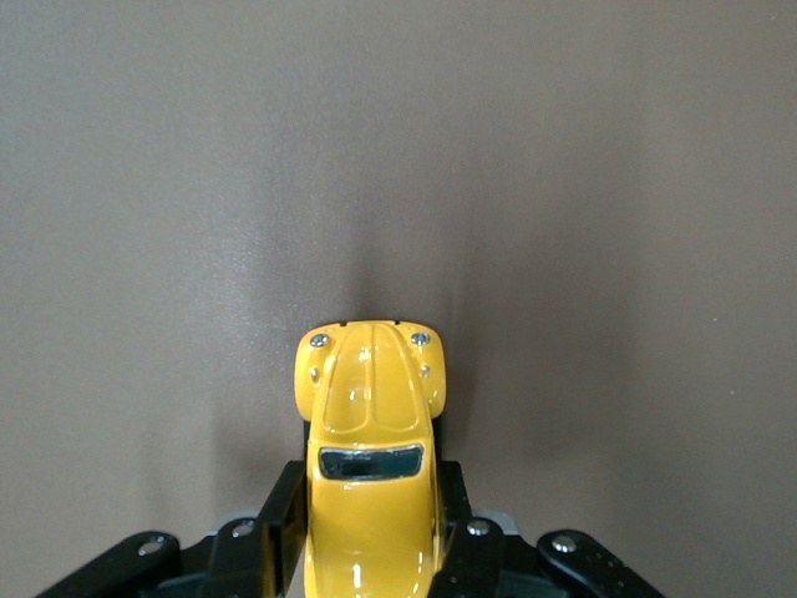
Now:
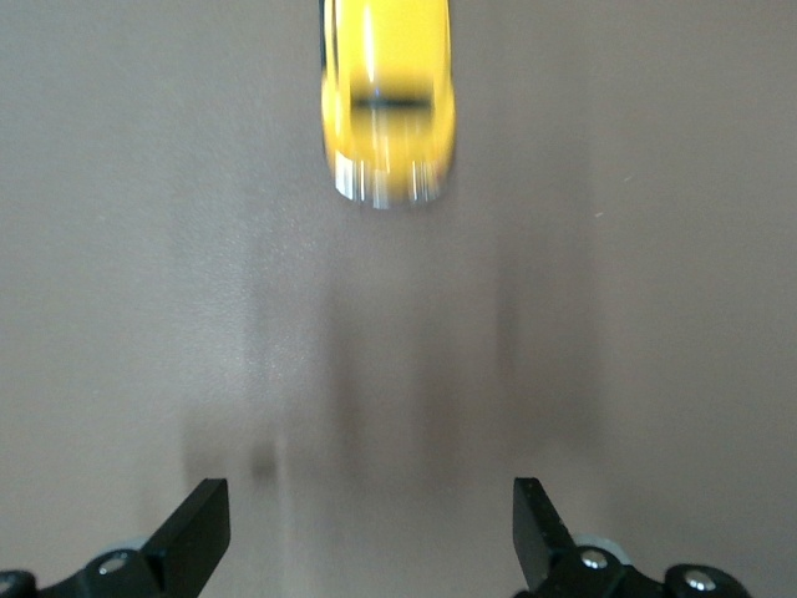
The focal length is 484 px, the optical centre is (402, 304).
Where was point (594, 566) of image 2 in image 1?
on the gripper
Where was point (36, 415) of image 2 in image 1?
out of view
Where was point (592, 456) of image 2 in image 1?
out of view
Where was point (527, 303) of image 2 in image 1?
out of view
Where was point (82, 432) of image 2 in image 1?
out of view
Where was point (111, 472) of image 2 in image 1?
out of view
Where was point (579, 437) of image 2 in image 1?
out of view
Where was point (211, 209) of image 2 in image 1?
out of view
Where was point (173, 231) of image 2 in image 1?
out of view
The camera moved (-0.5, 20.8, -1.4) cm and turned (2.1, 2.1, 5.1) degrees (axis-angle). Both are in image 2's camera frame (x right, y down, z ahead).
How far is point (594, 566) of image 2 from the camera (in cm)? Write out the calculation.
Same point in image 1: it moves with the camera, so can't triangulate
Depth ≈ 10.0 cm
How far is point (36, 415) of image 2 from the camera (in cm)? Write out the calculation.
Same point in image 1: out of view, so can't triangulate
Depth ≈ 16.9 cm
